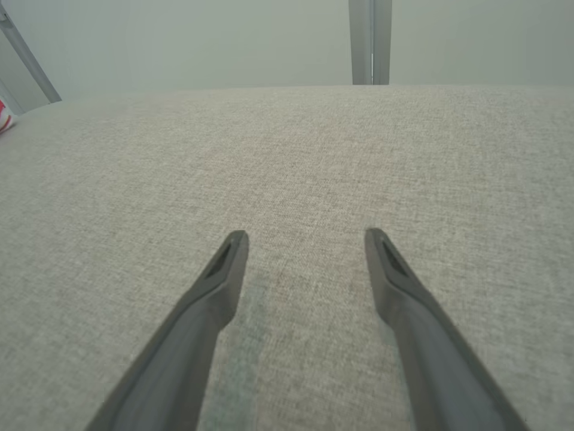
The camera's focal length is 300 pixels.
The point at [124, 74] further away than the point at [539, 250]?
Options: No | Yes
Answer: Yes
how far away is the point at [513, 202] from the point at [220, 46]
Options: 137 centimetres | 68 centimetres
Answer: 68 centimetres
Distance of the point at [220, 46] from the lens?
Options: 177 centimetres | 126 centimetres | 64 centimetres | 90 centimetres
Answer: 64 centimetres
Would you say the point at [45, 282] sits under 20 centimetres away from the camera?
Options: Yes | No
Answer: Yes
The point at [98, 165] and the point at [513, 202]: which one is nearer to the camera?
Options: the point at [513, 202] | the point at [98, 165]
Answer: the point at [513, 202]
